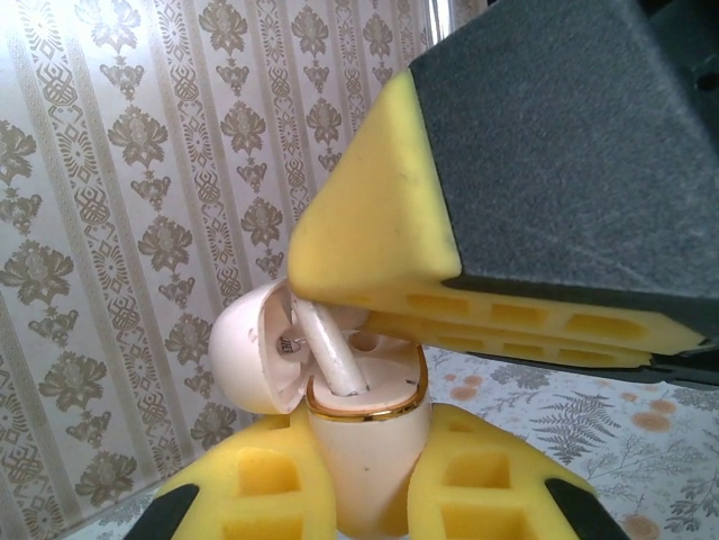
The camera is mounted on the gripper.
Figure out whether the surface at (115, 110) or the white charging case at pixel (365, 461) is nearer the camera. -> the white charging case at pixel (365, 461)
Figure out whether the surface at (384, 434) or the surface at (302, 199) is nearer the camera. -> the surface at (384, 434)
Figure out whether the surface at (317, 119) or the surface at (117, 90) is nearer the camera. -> the surface at (117, 90)
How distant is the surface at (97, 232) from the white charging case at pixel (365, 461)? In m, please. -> approx. 0.562 meters
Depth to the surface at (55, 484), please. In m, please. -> approx. 0.517 meters
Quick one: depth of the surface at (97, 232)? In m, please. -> approx. 0.524 meters
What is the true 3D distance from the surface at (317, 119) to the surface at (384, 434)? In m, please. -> approx. 0.690 meters
